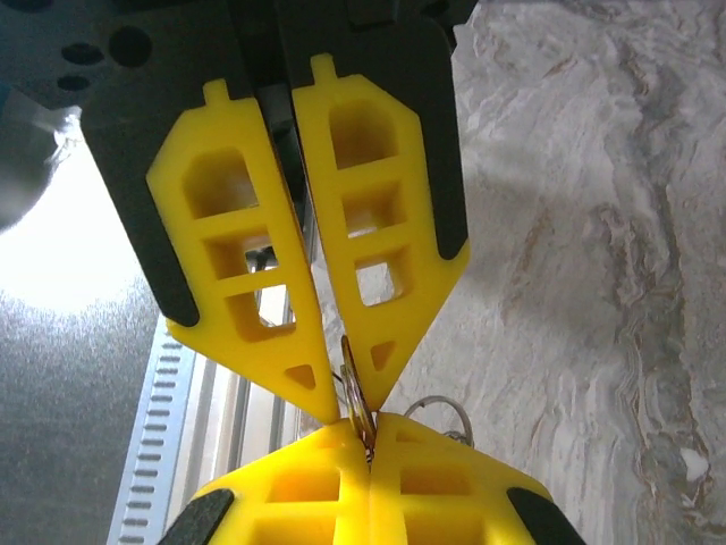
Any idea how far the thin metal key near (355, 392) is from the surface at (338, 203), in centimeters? about 4 centimeters
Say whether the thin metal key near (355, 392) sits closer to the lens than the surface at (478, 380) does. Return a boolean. true
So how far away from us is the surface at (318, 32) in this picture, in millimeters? about 69 millimeters
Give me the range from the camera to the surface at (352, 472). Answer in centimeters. about 7 centimeters
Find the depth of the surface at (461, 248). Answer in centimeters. about 8 centimeters
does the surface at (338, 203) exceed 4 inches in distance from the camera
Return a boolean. false
